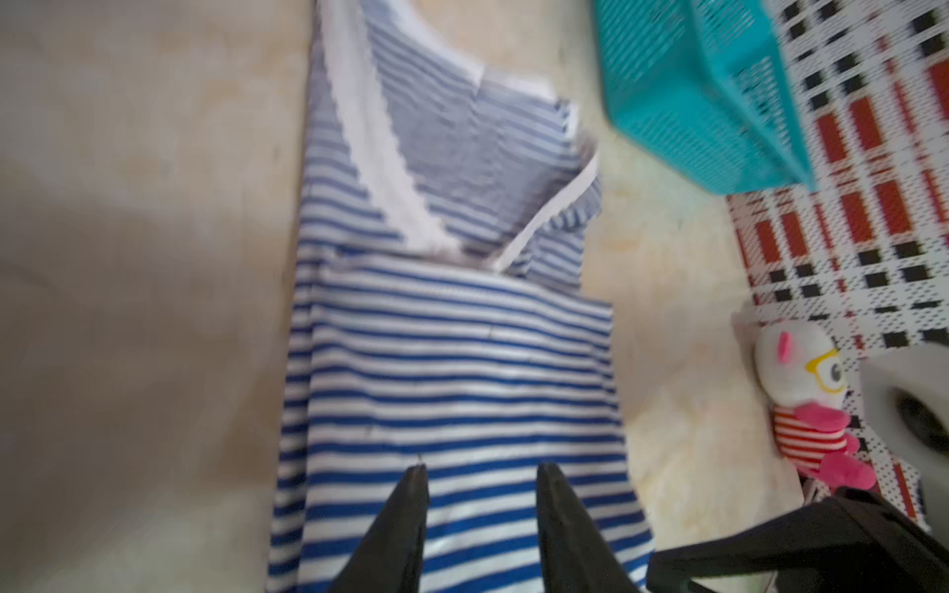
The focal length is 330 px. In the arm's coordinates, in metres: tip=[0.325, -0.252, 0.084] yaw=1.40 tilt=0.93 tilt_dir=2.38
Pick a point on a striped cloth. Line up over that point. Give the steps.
Striped cloth: pixel (452, 359)
Where the gripper would land: (375, 445)
Gap right in the image ≈ 0.031 m
Gap up in the image ≈ 0.038 m
Image right, in the arm's axes = (cos(yaw), sin(yaw)) = (cos(1.40), sin(1.40)) = (0.170, 0.985)
Image up, in the arm's axes = (-sin(yaw), cos(yaw)) = (-0.985, 0.170)
Move = gap right · image right + gap up · image up = 0.031 · (0.170, 0.985) + 0.038 · (-0.985, 0.170) = (-0.032, 0.037) m
Goal = tip + move = (0.325, -0.252) + (-0.032, 0.037) = (0.293, -0.215) m
Length of the move = √((-0.032)² + 0.037²) = 0.049 m
Lined up before moving (within 0.02 m)? 0.049 ≥ 0.02, so no
